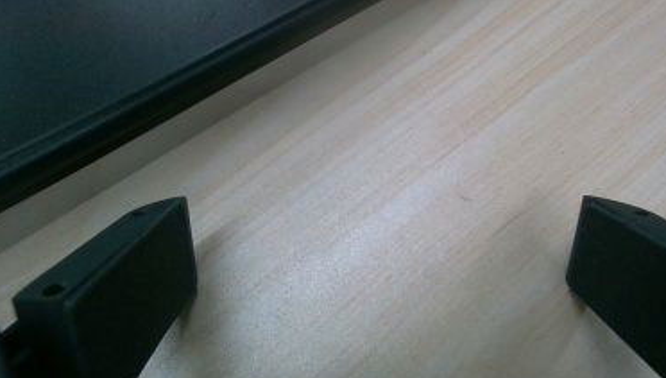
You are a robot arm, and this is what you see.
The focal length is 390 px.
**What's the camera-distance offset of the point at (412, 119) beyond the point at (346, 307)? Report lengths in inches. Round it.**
approx. 1 inch

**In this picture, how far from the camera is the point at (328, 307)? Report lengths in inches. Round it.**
approx. 5 inches

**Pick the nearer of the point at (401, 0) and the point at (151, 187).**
the point at (151, 187)

